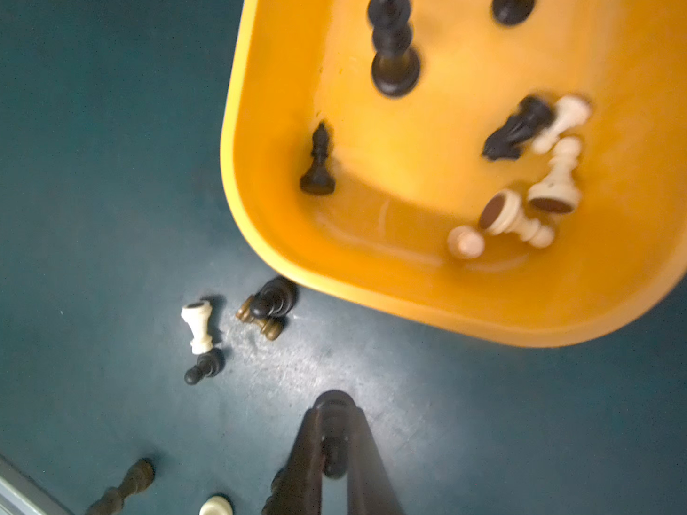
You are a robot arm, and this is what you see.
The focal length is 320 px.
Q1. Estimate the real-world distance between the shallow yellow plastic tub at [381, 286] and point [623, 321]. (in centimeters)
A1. 7.6

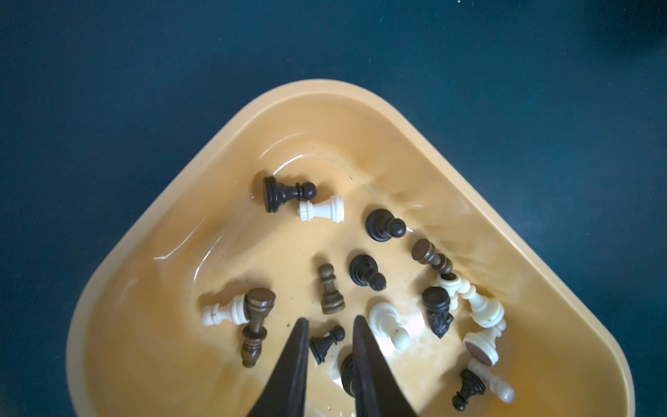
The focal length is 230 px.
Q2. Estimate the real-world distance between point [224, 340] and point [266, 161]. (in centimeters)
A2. 10.4

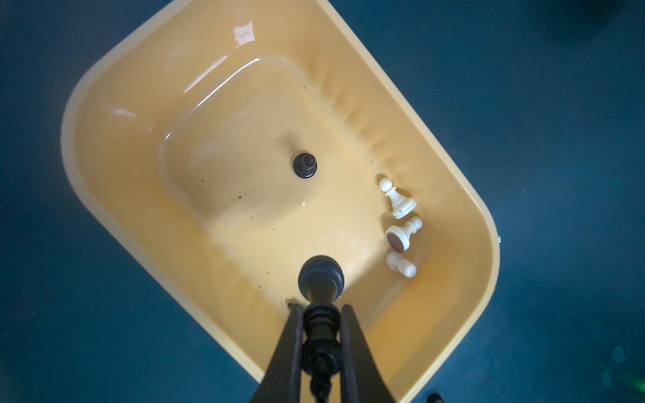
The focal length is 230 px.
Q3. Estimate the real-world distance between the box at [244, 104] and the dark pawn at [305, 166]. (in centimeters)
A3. 6.6

